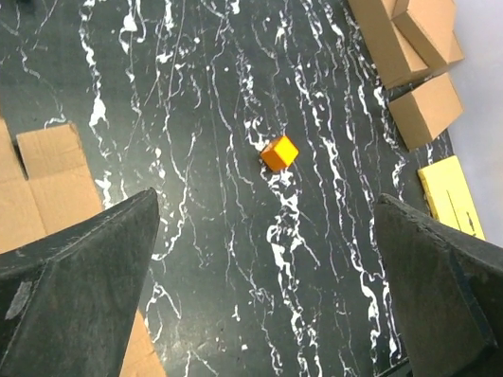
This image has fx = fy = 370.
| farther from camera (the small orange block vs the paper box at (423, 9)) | paper box |
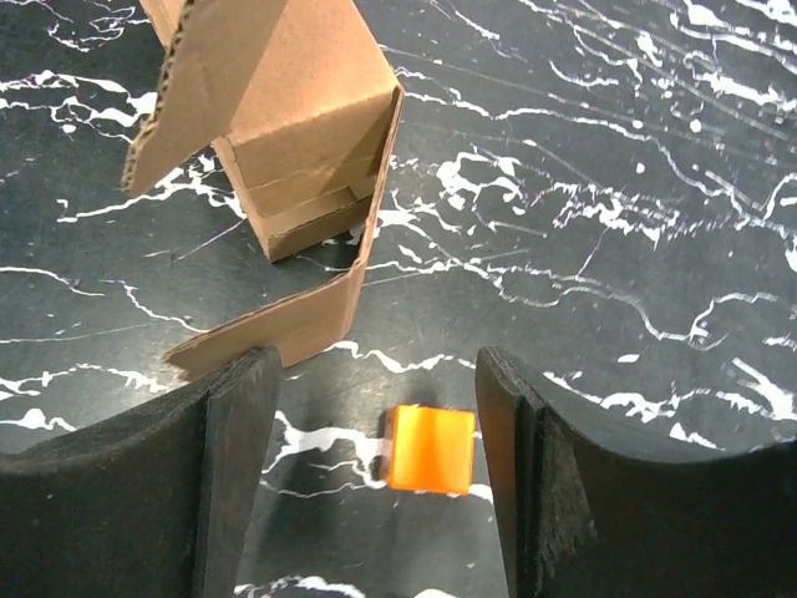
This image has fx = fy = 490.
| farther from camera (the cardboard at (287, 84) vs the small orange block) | small orange block |
